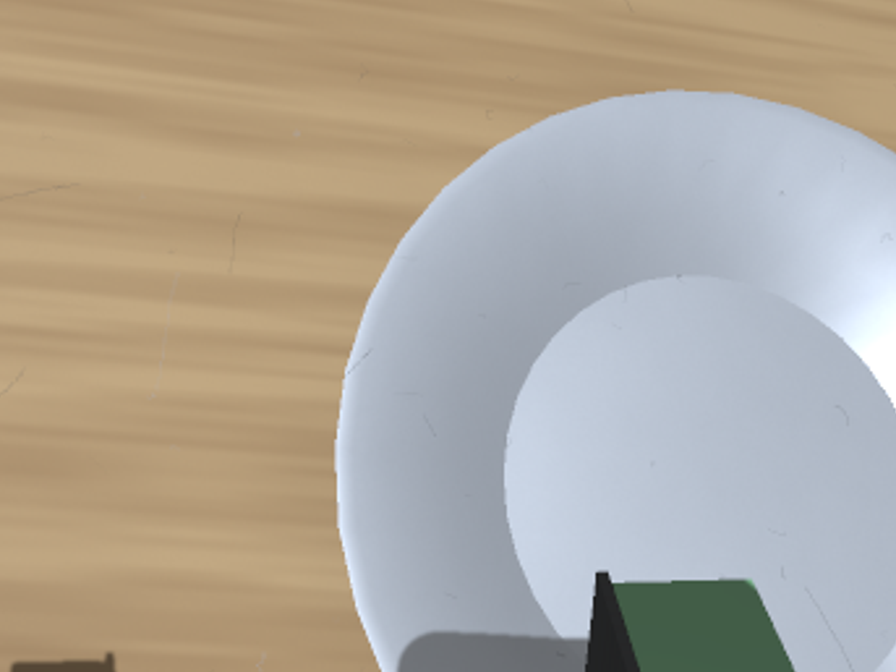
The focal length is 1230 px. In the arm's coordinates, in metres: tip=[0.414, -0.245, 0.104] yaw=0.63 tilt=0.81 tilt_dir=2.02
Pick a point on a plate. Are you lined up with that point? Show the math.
Plate: at (730, 432)
Where the gripper would land, going straight down: (182, 669)
Offset right in the image ≈ 0.102 m
Offset up in the image ≈ 0.040 m
Image right, in the arm's axes = (cos(yaw), sin(yaw)) = (cos(0.63), sin(0.63)) = (0.808, 0.589)
Image up, in the arm's axes = (-sin(yaw), cos(yaw)) = (-0.589, 0.808)
Move = offset right × image right + offset up × image up = 0.102 × (0.808, 0.589) + 0.040 × (-0.589, 0.808) = (0.059, 0.092) m
Target = tip + move = (0.414, -0.245) + (0.059, 0.092) = (0.473, -0.153) m
Distance to move = √(0.059² + 0.092²) = 0.109 m
Lined up (within 0.02 m)? 0.109 ≥ 0.02, so no
